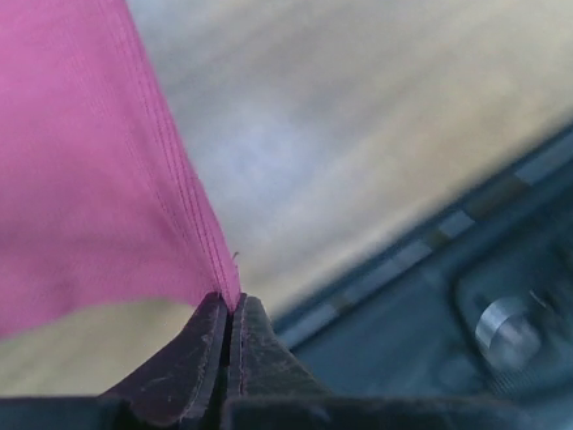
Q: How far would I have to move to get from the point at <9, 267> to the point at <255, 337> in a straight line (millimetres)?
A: 95 mm
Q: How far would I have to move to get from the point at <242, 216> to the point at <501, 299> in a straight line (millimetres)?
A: 120 mm
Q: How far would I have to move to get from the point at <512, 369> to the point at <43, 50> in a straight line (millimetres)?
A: 223 mm
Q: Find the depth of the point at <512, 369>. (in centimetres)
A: 23.0 cm
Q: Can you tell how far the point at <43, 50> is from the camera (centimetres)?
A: 14.5 cm
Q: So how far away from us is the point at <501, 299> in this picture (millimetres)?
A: 220 mm
